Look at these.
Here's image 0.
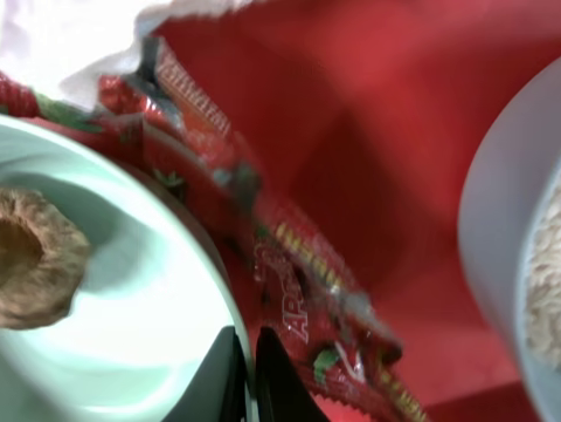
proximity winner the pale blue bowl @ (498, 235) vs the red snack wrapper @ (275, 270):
the pale blue bowl
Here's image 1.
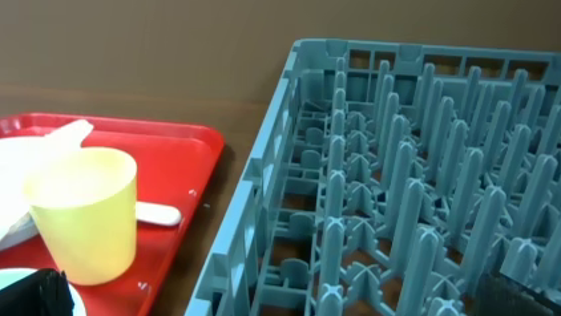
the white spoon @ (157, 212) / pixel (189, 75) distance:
30 cm
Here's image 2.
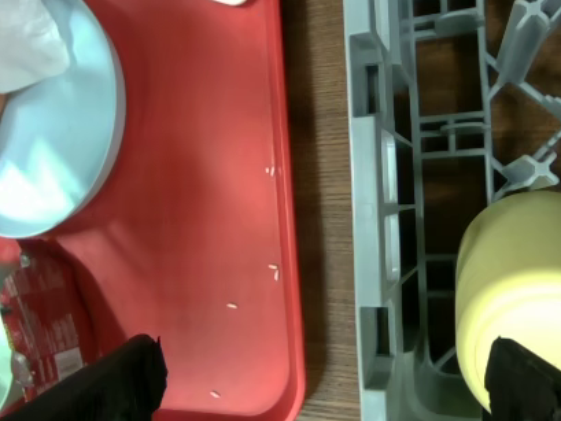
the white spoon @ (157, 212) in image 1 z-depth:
38 cm
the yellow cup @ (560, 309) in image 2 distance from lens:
12 cm
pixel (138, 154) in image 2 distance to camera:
31 cm
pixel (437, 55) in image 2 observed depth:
23 cm
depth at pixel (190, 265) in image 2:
30 cm
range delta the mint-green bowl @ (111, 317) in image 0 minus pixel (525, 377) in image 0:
5 cm
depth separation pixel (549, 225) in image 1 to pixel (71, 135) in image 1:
7 cm
